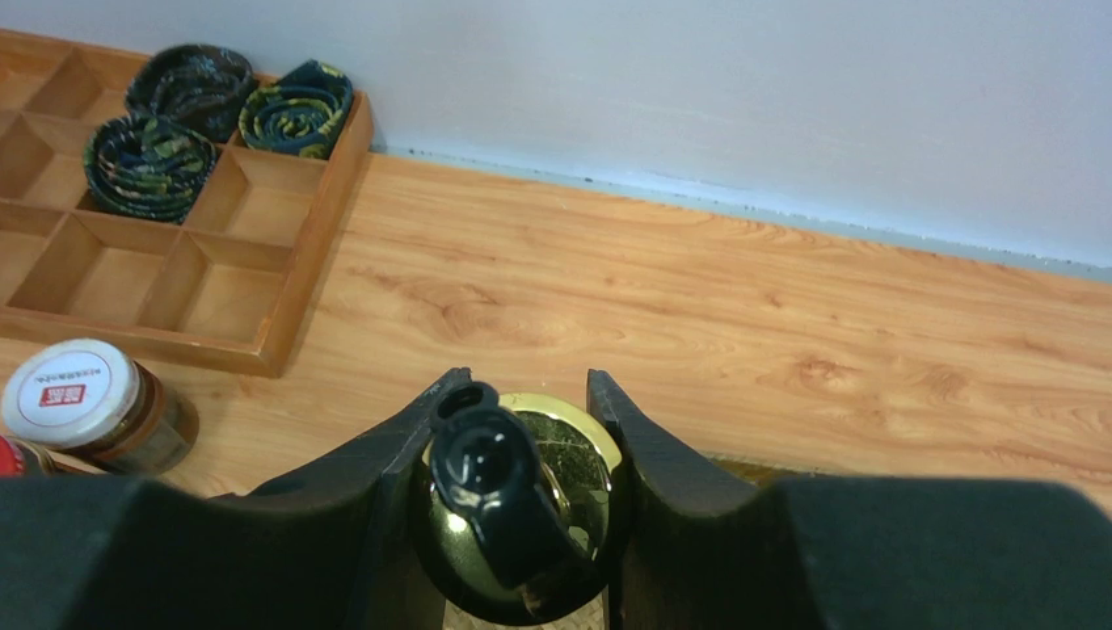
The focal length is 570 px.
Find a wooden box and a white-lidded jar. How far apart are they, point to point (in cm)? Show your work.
Wooden box: at (190, 292), depth ≈ 43.4 cm
White-lidded jar: at (91, 406), depth ≈ 30.4 cm
Difference across the image ≈ 7.3 cm
Depth difference = 43.4 - 30.4 = 13.0 cm
Distance = sqrt(difference across the image^2 + depth difference^2) = sqrt(7.3^2 + 13.0^2) = 14.9 cm
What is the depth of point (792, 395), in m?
0.46
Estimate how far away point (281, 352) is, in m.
0.41
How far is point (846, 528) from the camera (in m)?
0.03
